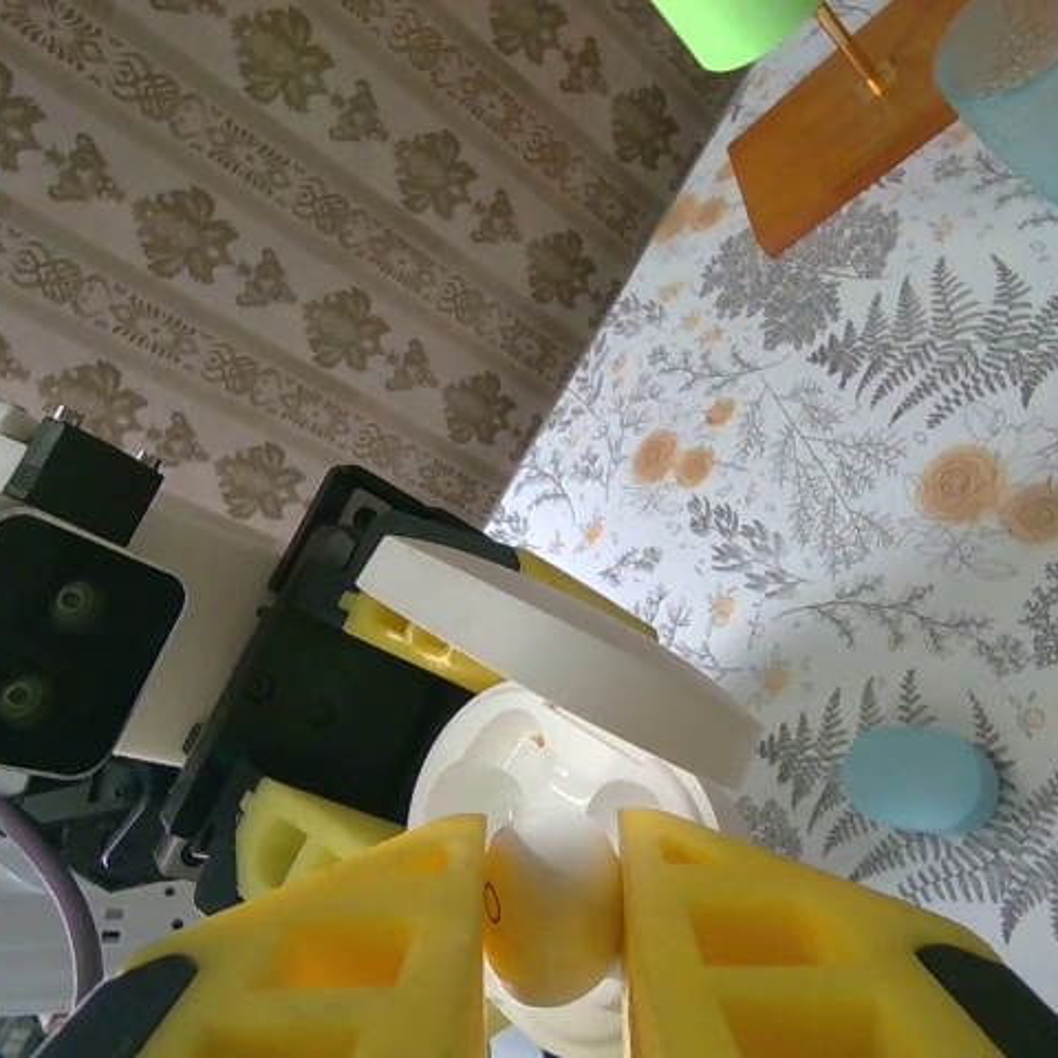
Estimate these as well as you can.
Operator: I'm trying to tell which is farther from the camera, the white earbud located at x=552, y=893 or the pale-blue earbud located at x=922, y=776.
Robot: pale-blue earbud
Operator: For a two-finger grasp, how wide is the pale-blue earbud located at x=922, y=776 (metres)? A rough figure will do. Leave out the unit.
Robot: 0.04
